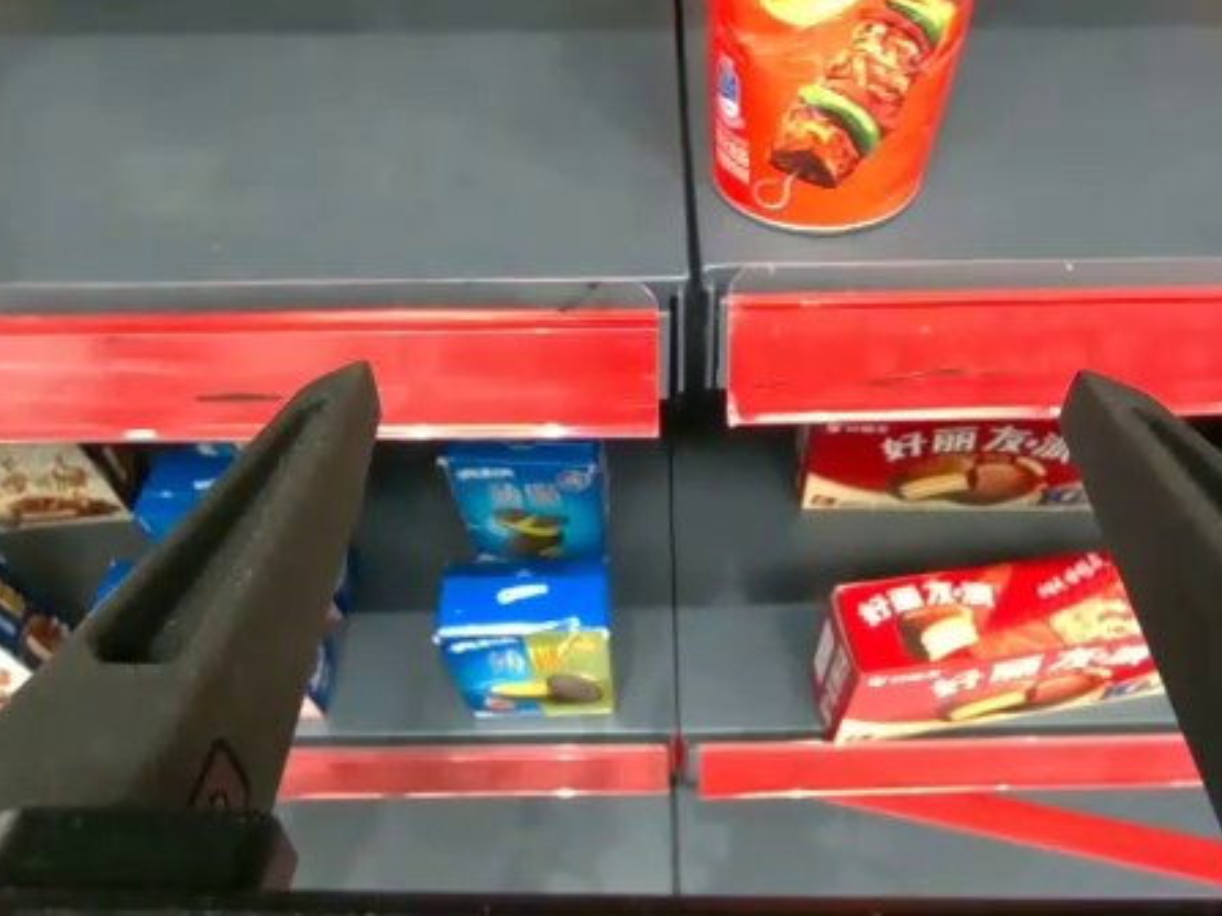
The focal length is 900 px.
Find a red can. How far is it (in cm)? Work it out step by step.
Pixel: (846, 69)
Endpoints: (712, 82), (952, 82)
Size in the image = 952 - 712 = 240 px
Actual size ≈ 6.7 cm
Distance = focal length * actual size / size in the image = 900 * 6.7 / 240 = 25.1 cm
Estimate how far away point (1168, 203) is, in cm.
28.0
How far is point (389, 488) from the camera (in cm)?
70.8
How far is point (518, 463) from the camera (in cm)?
56.5
